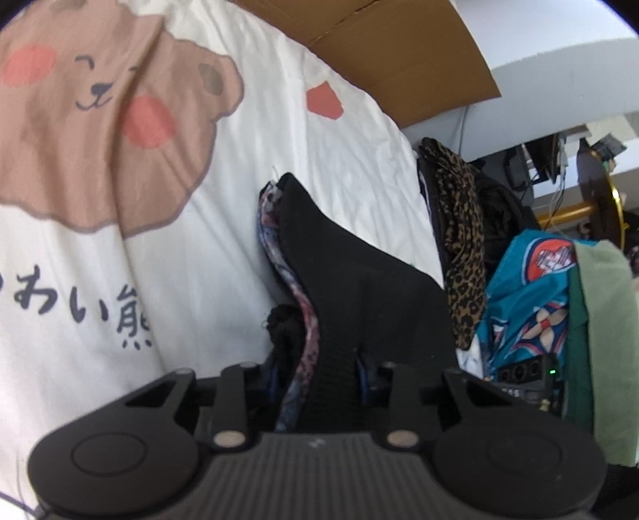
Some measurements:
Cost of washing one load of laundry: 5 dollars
Of the two, the surface at (269, 381) and the bedsheet at (199, 260), which one is farther back? Format: JSON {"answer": "bedsheet at (199, 260)"}
Judge whether the surface at (272, 124) lies more than 36 cm away from the camera. Format: JSON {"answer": false}
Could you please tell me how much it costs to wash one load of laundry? 5 dollars
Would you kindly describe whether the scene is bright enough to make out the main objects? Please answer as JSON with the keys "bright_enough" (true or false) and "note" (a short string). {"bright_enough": true, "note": "The main objects are clearly visible."}
What depth does the camera see the surface at (215, 89) at in centimetres? Format: JSON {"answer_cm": 17.4}
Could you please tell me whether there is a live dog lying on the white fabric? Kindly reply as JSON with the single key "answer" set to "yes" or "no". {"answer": "no"}
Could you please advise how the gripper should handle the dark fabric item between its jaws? Grip it gently but securely and lift it slowly so that it doesn't snag or drag the bedding beneath it.
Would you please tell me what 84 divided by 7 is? It is 12.
